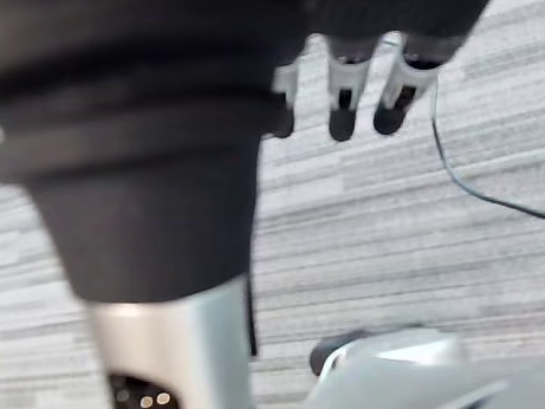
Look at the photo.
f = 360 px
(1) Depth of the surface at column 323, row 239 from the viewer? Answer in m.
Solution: Roughly 0.606 m.
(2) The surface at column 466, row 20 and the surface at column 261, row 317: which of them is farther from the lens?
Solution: Probably the surface at column 261, row 317.
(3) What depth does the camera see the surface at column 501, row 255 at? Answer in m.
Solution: Depth: 0.494 m.
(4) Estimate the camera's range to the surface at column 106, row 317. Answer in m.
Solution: It's roughly 0.074 m from the lens.
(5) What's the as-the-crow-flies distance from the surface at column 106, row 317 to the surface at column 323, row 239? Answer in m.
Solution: I get 0.547 m.
